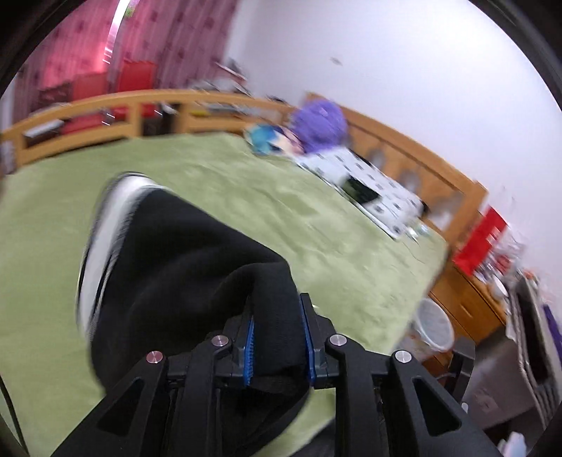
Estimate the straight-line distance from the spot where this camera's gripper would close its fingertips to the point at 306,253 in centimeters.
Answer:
44.3

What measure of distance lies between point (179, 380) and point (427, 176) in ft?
4.21

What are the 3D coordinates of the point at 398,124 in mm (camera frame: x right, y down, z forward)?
(720, -715, 1002)

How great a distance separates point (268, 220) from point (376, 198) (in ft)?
1.80

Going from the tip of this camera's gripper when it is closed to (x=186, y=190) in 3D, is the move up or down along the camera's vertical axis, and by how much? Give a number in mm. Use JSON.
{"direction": "up", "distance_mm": 205}

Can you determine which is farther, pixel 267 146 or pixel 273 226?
pixel 267 146

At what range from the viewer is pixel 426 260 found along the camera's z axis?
74.3 centimetres

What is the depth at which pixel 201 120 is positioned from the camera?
0.96 metres

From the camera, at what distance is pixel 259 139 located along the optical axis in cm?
104.7

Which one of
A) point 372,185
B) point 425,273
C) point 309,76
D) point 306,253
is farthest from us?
point 309,76

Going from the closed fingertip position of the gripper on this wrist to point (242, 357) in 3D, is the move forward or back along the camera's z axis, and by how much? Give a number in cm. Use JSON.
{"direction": "back", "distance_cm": 6.1}

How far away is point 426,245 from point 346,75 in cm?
122.5

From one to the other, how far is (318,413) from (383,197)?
2.922ft

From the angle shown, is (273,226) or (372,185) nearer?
(273,226)

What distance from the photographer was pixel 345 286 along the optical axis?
1.689 ft

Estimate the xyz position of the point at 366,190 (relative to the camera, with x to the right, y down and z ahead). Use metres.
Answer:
(0.409, -0.245, 0.917)

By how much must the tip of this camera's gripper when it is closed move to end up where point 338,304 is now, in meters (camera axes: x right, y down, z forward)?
(0.138, 0.102, 0.333)

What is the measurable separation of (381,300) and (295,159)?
864 millimetres

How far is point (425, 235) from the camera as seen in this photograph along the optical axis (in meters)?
0.89

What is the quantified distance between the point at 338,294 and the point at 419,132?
3.609 feet

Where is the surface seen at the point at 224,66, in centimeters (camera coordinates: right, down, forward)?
(-55.0, -186.1, 165.2)

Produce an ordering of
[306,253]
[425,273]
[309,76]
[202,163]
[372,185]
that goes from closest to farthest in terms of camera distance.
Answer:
[306,253] → [425,273] → [202,163] → [372,185] → [309,76]

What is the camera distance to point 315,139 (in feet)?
3.91

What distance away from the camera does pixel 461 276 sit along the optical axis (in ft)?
2.21

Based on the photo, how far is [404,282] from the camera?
598 millimetres

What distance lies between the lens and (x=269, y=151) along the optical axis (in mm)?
1023

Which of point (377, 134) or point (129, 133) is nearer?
point (129, 133)
